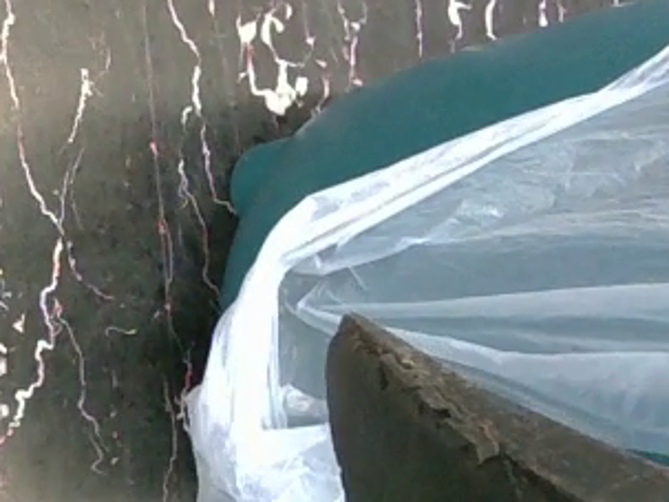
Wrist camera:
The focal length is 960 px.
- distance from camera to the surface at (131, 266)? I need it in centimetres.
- About 34.3 cm
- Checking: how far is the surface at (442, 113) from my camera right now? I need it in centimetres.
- About 29.4 cm
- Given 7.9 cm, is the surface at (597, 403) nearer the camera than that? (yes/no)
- No
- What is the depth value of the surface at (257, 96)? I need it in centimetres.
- About 38.5 cm
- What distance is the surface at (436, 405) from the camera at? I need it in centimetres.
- About 10.9 cm
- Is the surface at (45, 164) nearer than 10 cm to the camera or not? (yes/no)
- No
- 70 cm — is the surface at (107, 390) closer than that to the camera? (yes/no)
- Yes
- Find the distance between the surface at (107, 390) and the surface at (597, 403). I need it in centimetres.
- About 20.1 cm
